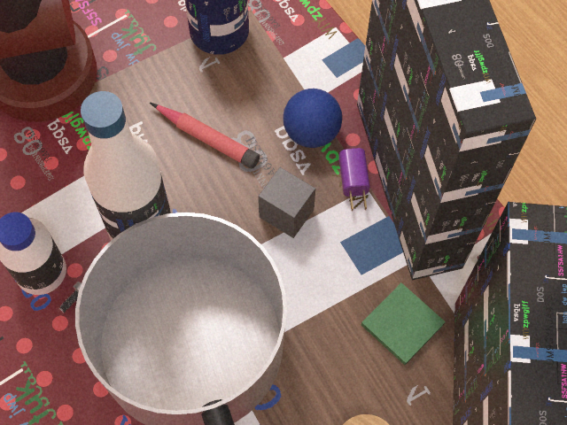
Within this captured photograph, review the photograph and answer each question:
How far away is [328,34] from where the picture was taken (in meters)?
1.00

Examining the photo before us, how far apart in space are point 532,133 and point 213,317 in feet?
3.06

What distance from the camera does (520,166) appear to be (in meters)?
1.61

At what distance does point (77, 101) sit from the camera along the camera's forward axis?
954 mm

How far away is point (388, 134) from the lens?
858 mm

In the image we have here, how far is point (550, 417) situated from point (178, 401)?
13.65 inches

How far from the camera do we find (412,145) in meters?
0.78

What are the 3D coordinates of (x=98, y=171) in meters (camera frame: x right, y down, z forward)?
(-0.143, -0.032, 0.755)

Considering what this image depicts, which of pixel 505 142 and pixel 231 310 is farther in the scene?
pixel 231 310

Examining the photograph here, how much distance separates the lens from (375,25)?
0.82m

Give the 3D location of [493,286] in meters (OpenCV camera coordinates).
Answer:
(0.153, 0.054, 0.706)

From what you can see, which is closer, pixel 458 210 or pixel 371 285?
pixel 458 210

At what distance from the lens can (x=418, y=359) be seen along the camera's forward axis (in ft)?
2.83

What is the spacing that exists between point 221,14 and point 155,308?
28.4 centimetres

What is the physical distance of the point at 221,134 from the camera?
0.94m

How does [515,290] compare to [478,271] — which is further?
[478,271]

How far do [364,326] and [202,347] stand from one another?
0.478 ft
